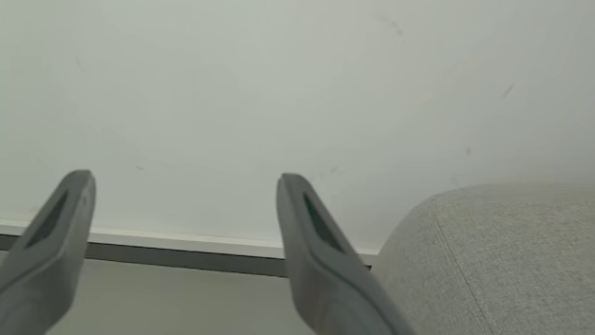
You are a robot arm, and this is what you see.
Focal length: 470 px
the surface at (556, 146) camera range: 70.8 cm.
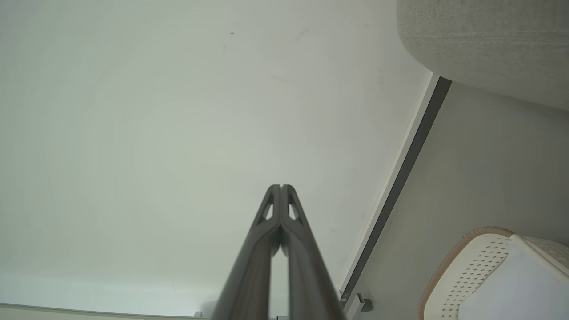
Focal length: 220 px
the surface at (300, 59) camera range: 53.6 cm.
